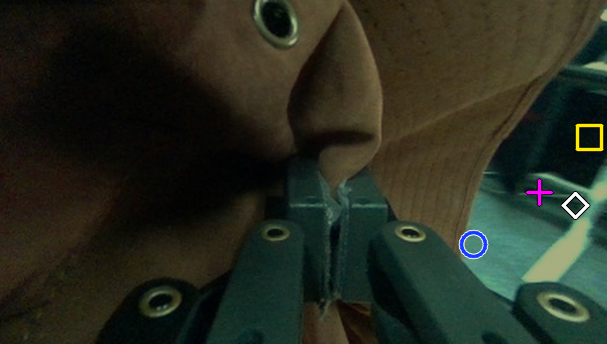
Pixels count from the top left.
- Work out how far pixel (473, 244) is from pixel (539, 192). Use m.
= 0.61
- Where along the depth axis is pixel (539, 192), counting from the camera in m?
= 1.78
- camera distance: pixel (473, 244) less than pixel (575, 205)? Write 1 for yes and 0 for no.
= 1
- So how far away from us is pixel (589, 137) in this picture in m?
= 1.61
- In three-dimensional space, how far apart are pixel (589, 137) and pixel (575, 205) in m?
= 0.32
